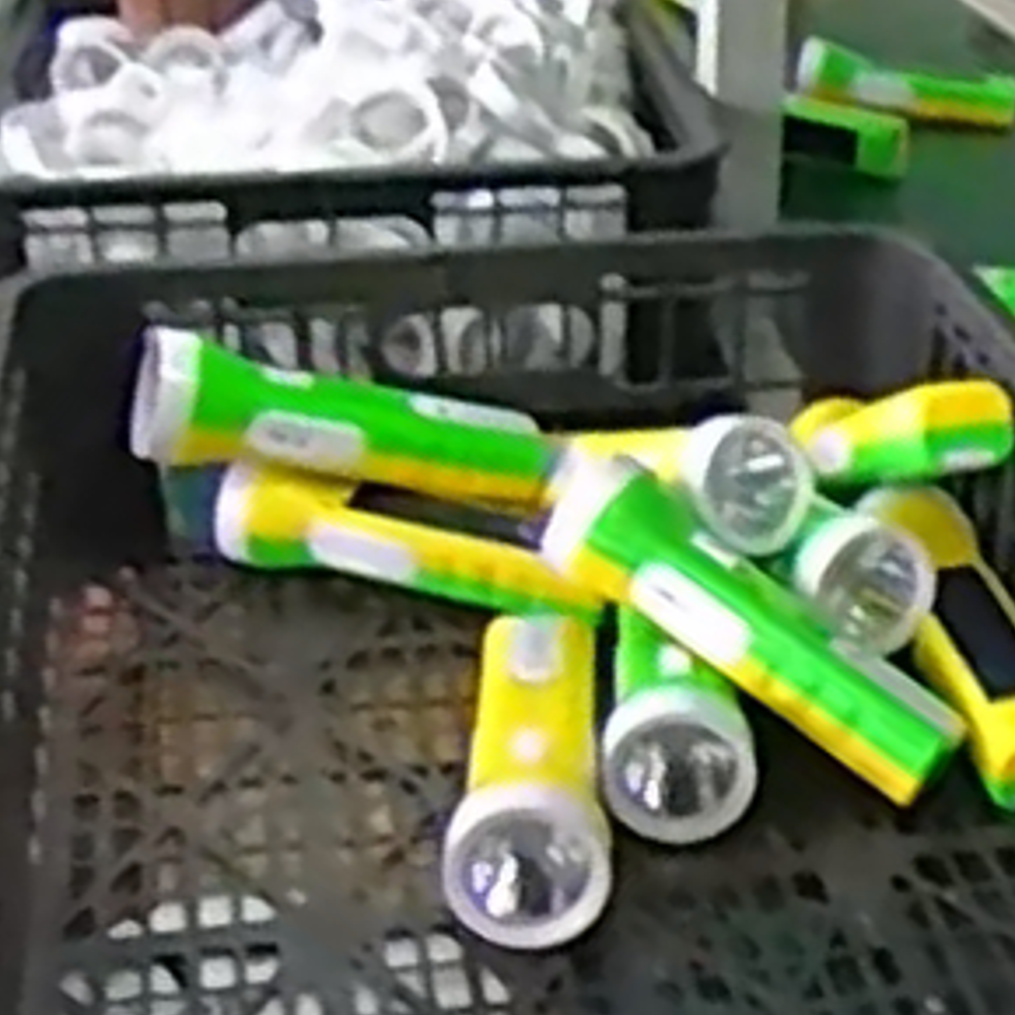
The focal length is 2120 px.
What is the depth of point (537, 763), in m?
0.73
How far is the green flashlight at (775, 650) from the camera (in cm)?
77.5
